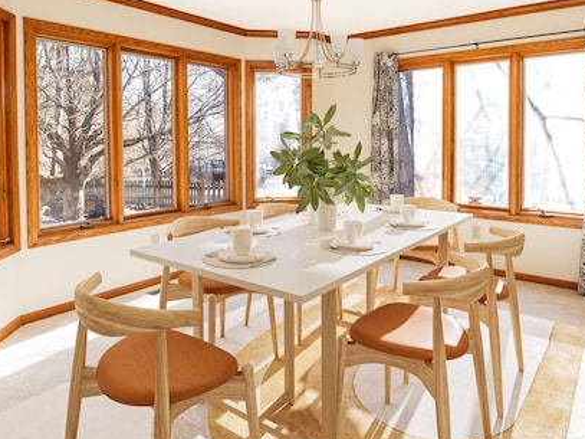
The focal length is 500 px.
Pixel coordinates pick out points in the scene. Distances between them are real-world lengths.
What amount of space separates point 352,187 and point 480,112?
10.4 ft

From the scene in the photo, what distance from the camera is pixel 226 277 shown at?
1.85 m

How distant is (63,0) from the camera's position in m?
3.95

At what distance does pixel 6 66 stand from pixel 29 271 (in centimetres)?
146

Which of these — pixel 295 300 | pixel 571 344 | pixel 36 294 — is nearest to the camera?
pixel 295 300

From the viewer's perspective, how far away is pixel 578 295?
4.20 metres

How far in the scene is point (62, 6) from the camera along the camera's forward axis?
395 cm

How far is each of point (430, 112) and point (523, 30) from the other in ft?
3.85

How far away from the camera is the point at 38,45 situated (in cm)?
392

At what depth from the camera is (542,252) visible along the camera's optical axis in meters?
4.58

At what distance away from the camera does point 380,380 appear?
2.72 m

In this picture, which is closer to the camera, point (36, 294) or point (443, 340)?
point (443, 340)

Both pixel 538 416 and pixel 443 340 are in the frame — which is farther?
pixel 538 416

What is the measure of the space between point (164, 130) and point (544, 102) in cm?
357

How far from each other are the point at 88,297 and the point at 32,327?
8.53 feet

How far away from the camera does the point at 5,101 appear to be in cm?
361

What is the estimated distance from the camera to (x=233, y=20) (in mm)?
5004

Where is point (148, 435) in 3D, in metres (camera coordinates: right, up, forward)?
(-0.64, -0.97, 2.25)

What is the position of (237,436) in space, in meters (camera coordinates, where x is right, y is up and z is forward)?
(-0.24, -0.96, 2.20)

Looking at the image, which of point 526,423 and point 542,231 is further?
point 542,231

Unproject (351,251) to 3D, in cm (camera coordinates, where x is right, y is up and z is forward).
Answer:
(26, -14, 216)

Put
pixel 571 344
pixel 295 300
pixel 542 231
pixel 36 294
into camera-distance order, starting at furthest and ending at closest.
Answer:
1. pixel 542 231
2. pixel 36 294
3. pixel 571 344
4. pixel 295 300

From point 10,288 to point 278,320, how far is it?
192 cm
